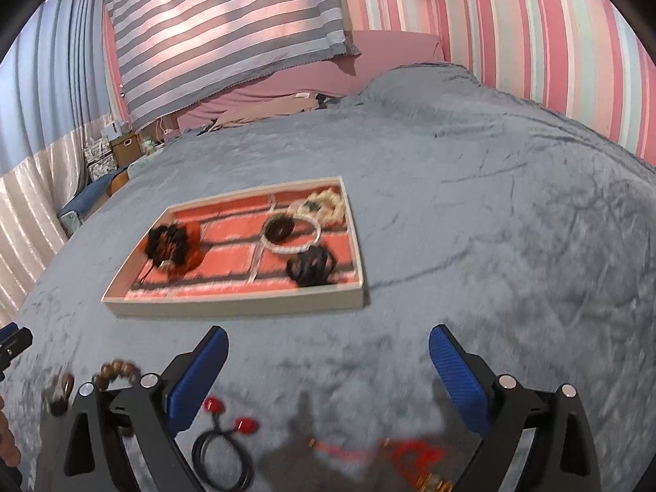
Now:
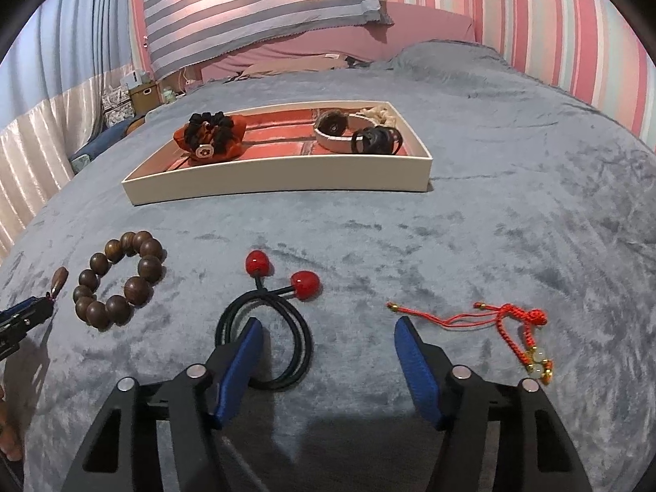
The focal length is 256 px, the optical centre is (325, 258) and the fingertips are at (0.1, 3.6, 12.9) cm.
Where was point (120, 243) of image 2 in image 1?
[112, 367]
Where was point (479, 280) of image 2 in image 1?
[391, 415]
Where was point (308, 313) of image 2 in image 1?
[249, 445]
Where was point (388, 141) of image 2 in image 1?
[319, 270]
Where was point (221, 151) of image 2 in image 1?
[181, 263]
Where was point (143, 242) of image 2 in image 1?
[130, 373]
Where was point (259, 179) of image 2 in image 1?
[213, 309]
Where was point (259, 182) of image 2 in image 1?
[211, 313]
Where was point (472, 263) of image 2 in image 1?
[389, 398]
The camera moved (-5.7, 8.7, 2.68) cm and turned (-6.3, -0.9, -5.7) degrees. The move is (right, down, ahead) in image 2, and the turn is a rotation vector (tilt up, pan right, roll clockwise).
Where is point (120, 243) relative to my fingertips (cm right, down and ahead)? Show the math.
Match in image 1: (112, 367)
Lens distortion: too large to triangulate
Estimated depth: about 16.9 cm
Right of the camera: about -17.9 cm
Down from the camera: about -1.3 cm
From the fingertips = (right, down, depth) - fingertips = (-17.9, -1.3, 16.9) - (0.1, 3.6, 12.9) = (-18.0, -4.9, 4.0) cm
Between the fingers? no
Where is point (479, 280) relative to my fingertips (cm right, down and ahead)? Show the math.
Match in image 1: (391, 415)
Lens distortion: too large to triangulate
Estimated depth: about 13.9 cm
Right of the camera: about 9.6 cm
Down from the camera: about 1.4 cm
From the fingertips = (right, down, depth) - fingertips = (9.6, 1.4, 13.9) - (0.1, 3.6, 12.9) = (9.5, -2.2, 1.0) cm
Between the fingers? no
